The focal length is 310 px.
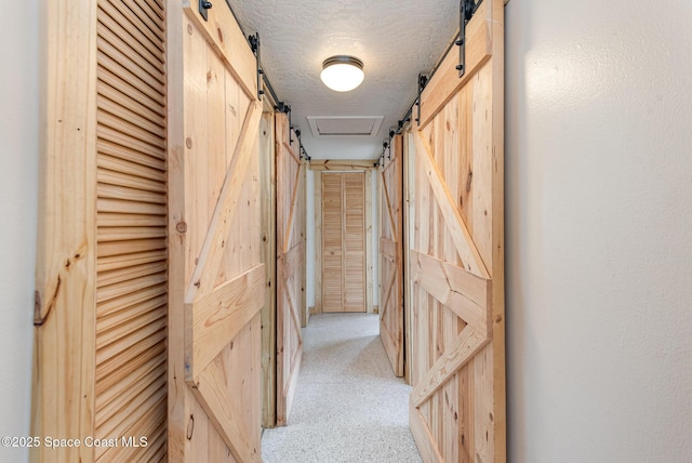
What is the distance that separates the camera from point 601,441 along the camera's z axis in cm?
75

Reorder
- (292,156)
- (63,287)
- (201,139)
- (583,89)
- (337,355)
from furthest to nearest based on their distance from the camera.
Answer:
1. (337,355)
2. (292,156)
3. (201,139)
4. (583,89)
5. (63,287)

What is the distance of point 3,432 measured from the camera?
539 millimetres

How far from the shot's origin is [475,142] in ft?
4.05

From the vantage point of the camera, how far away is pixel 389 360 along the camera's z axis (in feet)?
10.8

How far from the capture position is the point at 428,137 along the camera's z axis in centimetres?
188

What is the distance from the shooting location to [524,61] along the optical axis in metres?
1.04

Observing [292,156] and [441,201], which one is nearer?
[441,201]

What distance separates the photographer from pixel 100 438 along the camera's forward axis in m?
0.72

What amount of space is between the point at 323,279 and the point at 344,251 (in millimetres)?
567

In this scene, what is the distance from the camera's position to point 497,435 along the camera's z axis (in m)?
1.08

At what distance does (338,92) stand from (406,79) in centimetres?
51

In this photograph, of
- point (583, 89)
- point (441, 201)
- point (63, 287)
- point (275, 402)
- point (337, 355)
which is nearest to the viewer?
point (63, 287)

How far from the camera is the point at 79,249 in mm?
664

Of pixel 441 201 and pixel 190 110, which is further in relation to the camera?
pixel 441 201

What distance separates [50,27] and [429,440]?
228 centimetres

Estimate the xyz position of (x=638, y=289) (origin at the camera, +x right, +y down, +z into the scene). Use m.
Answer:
(0.63, 0.12, 0.67)

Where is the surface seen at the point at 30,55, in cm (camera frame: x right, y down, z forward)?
(-60, -33, 59)

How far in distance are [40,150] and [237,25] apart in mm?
991

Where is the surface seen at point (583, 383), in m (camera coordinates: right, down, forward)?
(0.62, 0.40, 0.81)

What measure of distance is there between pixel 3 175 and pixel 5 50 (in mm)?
222

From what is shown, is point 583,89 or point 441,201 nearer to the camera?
point 583,89

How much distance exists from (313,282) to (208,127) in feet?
13.6
